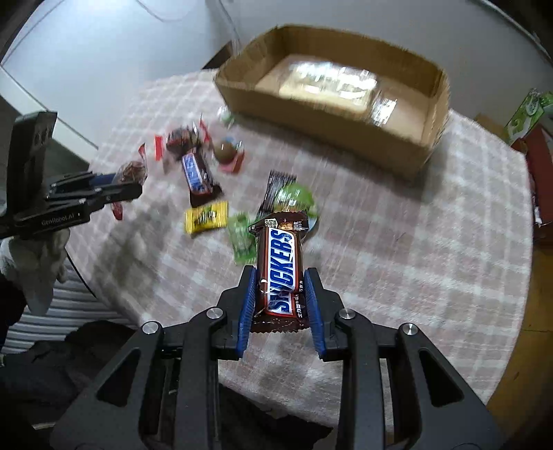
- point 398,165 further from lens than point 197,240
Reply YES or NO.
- NO
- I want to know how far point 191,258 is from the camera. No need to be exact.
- It's 216 mm away.
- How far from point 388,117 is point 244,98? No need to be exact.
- That's roughly 174 mm.
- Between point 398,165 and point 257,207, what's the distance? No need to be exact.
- 149 mm or so.
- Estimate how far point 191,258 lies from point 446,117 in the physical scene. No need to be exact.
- Best guess: 296 mm.
